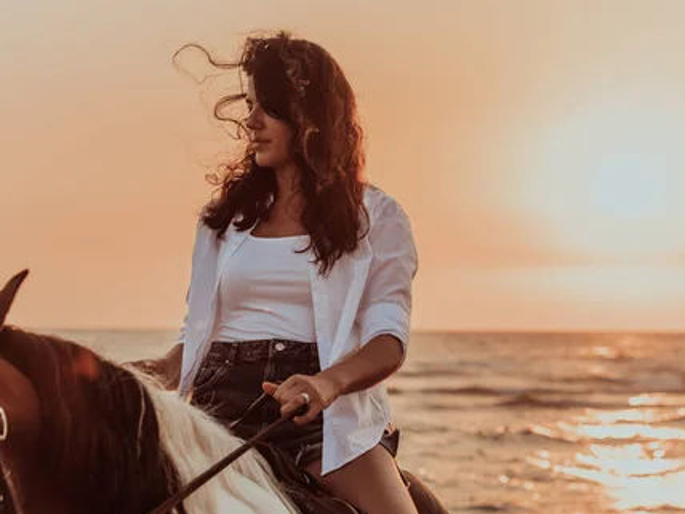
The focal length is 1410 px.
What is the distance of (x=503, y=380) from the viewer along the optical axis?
44.4m

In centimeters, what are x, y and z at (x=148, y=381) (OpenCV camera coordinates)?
(-42, 27, 302)

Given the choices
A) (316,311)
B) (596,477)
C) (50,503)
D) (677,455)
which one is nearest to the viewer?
(50,503)

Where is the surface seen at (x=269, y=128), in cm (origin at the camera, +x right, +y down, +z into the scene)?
(-19, -33, 366)

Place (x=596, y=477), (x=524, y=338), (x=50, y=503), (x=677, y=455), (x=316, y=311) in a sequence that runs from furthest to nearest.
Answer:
(x=524, y=338) → (x=677, y=455) → (x=596, y=477) → (x=316, y=311) → (x=50, y=503)

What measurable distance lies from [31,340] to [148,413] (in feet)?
1.07

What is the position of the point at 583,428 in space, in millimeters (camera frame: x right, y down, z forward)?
(5102, 3627, 29936)

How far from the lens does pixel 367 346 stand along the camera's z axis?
344 centimetres

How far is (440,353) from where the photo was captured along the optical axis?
197 ft

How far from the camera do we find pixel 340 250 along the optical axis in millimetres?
3522

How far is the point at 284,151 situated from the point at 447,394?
32976 mm

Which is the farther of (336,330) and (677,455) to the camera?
(677,455)

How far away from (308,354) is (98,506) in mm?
879

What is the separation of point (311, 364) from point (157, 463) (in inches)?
27.9

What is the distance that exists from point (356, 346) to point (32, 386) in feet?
3.49

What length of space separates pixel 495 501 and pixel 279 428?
1421 centimetres

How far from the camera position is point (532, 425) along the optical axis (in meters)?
29.2

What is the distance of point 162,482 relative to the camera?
2.92 m

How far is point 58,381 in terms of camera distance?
2.74 metres

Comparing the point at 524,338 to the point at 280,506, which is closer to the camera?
the point at 280,506

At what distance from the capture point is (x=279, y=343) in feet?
11.6

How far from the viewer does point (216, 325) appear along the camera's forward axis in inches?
145

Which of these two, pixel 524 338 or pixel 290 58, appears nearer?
pixel 290 58
